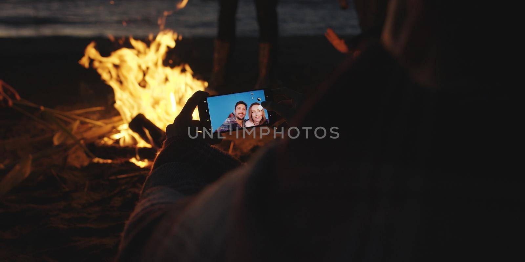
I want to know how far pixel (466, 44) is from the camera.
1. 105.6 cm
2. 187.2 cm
1
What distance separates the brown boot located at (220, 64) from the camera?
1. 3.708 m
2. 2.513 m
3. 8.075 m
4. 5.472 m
1
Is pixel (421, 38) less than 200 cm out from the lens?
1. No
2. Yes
2
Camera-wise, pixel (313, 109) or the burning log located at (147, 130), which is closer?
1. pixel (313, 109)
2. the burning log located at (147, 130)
1
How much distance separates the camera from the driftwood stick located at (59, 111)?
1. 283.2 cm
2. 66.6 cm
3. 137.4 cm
1
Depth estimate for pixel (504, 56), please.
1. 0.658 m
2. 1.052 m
2
